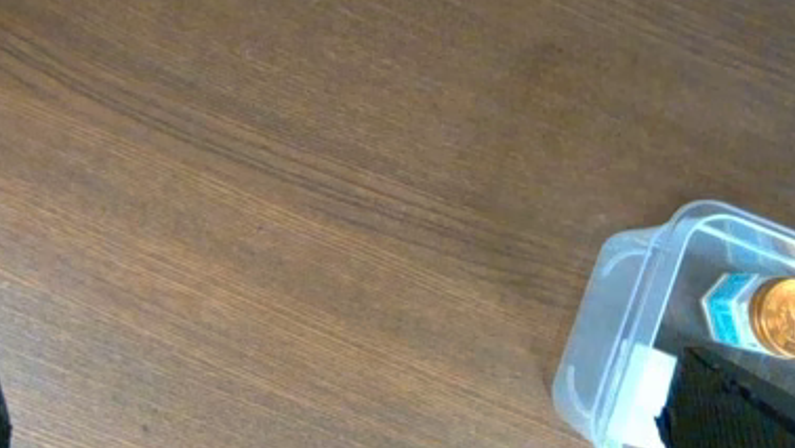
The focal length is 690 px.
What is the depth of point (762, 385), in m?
0.080
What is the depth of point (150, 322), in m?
0.381
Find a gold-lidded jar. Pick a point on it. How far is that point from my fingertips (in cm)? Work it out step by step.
Where the fingertips would meet: at (336, 388), depth ≈ 9.5 cm
Gold-lidded jar: at (791, 306), depth ≈ 33.9 cm
Forward = object depth - fingertip depth = 33.9 - 9.5 = 24.4 cm
Right of the fingertips ≈ 22.6 cm
Down from the fingertips ≈ 4.6 cm
Distance = sqrt(forward^2 + right^2 + down^2) = sqrt(24.4^2 + 22.6^2 + 4.6^2) = 33.6 cm
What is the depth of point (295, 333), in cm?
38.4
